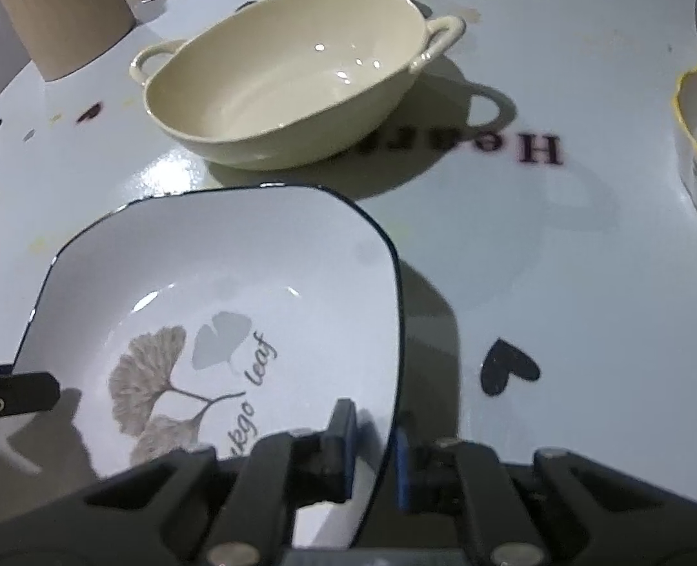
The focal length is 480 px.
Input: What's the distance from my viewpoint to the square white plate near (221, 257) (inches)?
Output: 8.2 inches.
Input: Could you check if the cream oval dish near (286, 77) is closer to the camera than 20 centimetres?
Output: No.
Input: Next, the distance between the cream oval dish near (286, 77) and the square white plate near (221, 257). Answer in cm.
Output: 18.9 centimetres.
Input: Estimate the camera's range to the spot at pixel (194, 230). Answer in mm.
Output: 206 millimetres.
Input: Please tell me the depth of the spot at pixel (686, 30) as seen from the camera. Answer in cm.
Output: 32.9 centimetres.
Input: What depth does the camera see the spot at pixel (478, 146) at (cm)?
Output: 28.2 centimetres.
